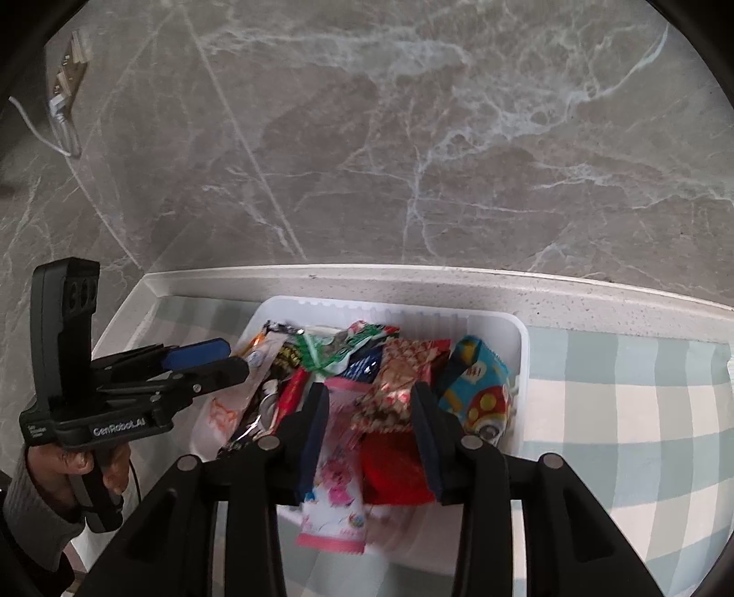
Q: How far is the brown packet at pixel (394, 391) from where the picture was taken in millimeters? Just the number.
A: 148
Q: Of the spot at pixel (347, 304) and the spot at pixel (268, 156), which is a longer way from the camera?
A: spot at pixel (347, 304)
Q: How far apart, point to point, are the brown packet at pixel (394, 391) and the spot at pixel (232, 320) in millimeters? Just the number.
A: 281
